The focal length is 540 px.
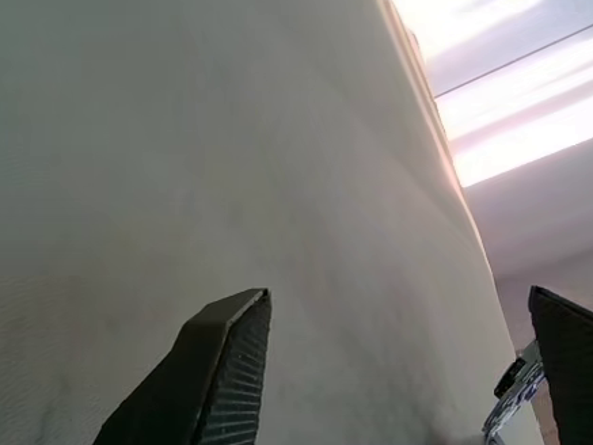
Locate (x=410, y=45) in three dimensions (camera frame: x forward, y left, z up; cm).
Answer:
(90.7, -19.4, 29.8)

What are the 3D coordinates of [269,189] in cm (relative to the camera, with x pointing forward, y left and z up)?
(24.3, 1.1, 1.5)

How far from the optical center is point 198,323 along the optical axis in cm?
8.4

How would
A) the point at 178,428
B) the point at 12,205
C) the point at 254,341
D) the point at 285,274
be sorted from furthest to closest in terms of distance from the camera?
the point at 285,274 > the point at 12,205 > the point at 254,341 > the point at 178,428

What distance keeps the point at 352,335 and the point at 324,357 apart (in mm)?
38

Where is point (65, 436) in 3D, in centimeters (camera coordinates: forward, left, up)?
(11.1, 4.7, -4.4)

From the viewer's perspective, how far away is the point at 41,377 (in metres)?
0.113

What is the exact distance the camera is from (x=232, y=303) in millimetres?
97

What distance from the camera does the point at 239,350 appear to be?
8.2 cm

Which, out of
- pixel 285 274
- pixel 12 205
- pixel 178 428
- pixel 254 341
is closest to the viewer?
pixel 178 428

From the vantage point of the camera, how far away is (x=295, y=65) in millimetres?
350

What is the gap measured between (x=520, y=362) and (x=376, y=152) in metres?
0.233

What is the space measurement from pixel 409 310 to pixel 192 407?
0.311 meters

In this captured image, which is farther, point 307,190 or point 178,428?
point 307,190

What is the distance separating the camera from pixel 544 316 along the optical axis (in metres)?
0.096

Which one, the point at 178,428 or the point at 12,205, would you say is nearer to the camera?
the point at 178,428

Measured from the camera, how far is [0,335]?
110 millimetres

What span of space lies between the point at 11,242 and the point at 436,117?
2.648 feet

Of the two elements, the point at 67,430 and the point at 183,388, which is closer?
the point at 183,388

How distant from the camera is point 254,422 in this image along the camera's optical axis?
0.306ft

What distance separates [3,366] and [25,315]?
1.2cm

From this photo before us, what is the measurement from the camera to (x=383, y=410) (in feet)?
0.868

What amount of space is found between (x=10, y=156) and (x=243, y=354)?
8.2cm
